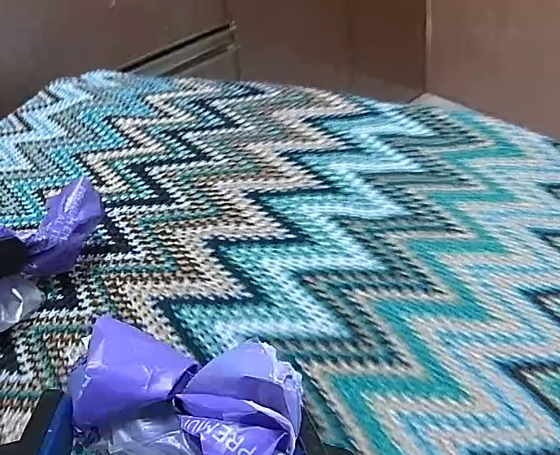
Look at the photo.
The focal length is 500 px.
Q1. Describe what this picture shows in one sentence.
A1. Two crinkly purple wrappers are seen near the left and bottom edges, above a woven zigzag-patterned textile in teal, beige, brown and black, with brown surfaces behind it.

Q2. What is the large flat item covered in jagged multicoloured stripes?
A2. A woven rug or mat

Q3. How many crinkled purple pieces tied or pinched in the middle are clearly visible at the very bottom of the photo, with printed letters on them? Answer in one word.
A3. One

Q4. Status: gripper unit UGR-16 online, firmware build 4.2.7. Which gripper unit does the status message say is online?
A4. UGR-16

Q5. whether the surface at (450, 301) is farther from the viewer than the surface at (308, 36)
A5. No

